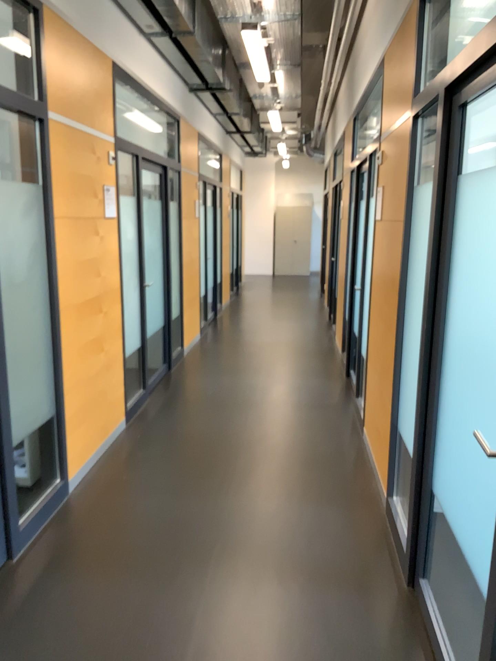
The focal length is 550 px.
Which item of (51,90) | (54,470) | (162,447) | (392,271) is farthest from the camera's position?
(162,447)

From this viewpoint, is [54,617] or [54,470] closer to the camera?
[54,617]

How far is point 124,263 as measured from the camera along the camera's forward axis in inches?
170

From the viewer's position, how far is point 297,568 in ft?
8.34

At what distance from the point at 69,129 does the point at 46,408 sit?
1537 millimetres

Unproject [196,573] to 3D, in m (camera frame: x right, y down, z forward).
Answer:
(-0.23, 1.12, 2.49)

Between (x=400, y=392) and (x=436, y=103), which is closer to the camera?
(x=436, y=103)

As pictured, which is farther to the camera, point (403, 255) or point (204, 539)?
point (403, 255)

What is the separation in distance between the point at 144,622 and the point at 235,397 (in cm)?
276

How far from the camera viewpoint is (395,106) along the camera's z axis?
3416 mm

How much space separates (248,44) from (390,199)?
6.57 feet

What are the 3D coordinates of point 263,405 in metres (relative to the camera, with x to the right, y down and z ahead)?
(0.14, 0.70, 4.70)

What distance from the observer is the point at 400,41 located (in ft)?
10.9

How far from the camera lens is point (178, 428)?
164 inches

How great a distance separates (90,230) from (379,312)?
1.91 m

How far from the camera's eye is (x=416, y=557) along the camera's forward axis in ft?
7.71

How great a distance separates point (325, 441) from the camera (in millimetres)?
3969

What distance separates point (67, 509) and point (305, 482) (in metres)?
1.37

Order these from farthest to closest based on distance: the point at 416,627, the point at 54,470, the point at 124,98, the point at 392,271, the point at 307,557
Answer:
the point at 124,98 → the point at 392,271 → the point at 54,470 → the point at 307,557 → the point at 416,627

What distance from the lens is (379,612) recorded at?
2264 millimetres

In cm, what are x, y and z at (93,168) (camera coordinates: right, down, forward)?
(-95, -96, 344)

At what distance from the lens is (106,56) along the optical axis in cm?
364

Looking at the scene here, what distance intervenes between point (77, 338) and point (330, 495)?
5.74 ft
